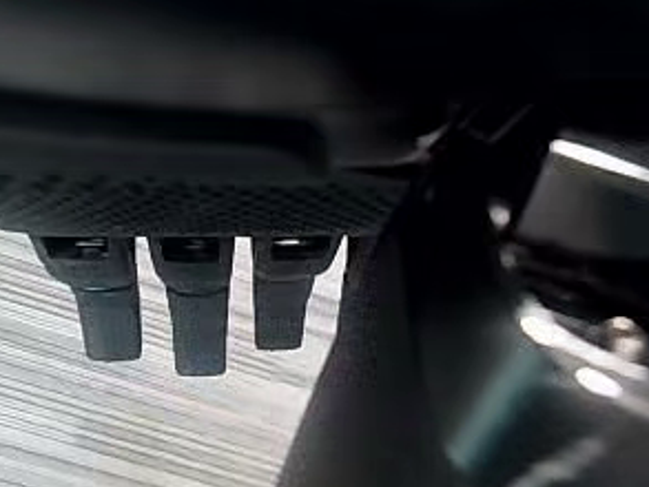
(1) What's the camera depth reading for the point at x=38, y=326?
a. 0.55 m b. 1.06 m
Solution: a.
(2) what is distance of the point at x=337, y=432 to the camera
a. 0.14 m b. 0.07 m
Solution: b.
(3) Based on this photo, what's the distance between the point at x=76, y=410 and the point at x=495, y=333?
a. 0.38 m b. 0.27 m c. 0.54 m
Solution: c.
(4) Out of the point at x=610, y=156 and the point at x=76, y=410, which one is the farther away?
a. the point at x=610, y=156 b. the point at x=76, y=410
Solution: b.
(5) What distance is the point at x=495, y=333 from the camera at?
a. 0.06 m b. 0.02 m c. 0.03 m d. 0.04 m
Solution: a.
